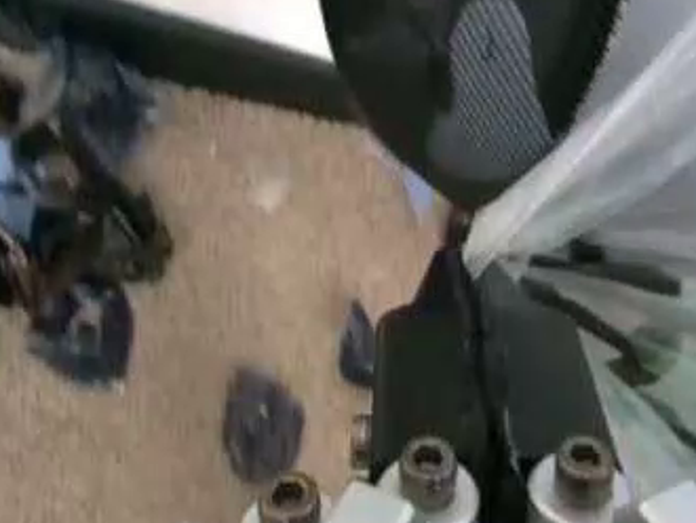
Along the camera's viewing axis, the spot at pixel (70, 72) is 0.46 metres out.
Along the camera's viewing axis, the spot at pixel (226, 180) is 0.51 metres out.
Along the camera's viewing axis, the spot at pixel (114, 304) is 0.44 metres out.
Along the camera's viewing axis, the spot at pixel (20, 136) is 0.43 metres out.
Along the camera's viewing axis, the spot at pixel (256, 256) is 0.51 metres out.
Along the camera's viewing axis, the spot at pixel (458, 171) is 0.33 metres out.
